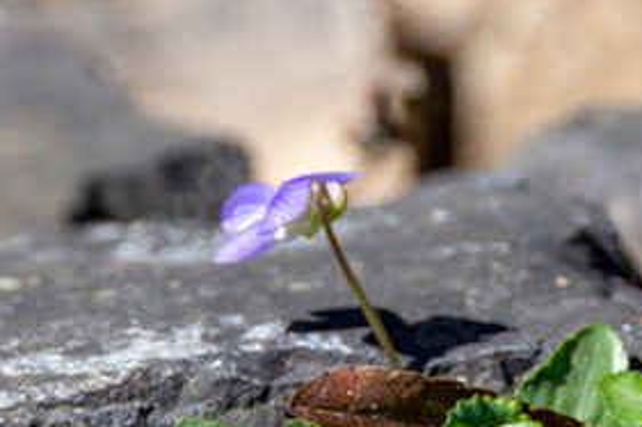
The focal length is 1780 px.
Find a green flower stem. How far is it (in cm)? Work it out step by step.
Location: (352, 277)
Edges: (314, 181), (396, 371)
Size in pixels = √((396 − 314)² + (371 − 181)²) = 207 px
Actual size ≈ 2.7 cm
Depth = focal length × actual size ÷ size in pixels = 1780 × 2.7 ÷ 207 = 23.2 cm
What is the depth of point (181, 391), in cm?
24.5
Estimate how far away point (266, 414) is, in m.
0.24
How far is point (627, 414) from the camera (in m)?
0.23
